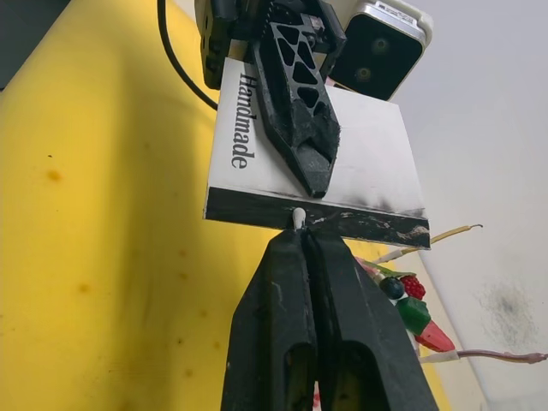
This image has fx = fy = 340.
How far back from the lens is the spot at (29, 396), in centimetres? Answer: 11.1
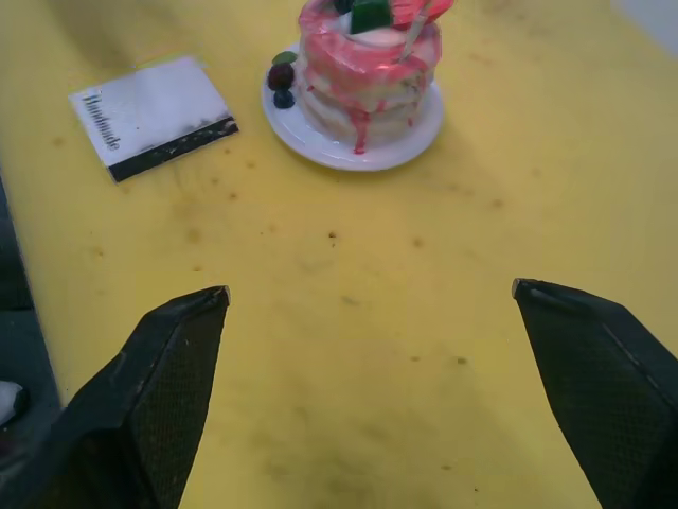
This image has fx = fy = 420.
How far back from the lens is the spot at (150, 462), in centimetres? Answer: 6.3
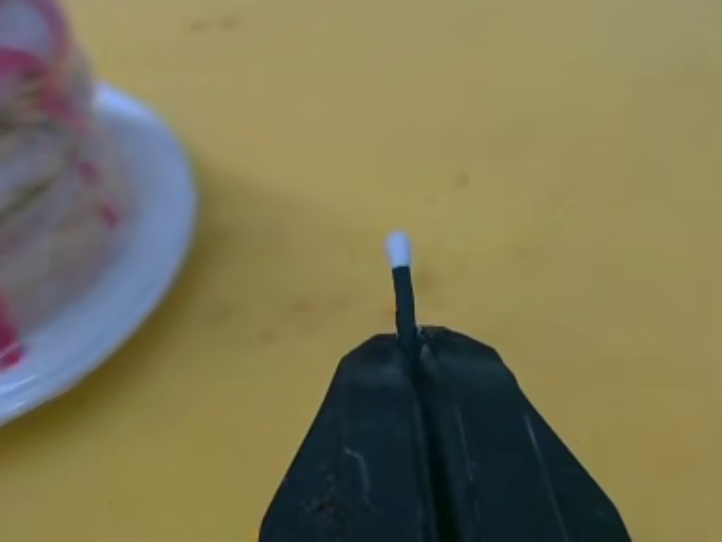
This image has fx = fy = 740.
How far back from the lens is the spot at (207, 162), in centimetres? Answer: 21.5
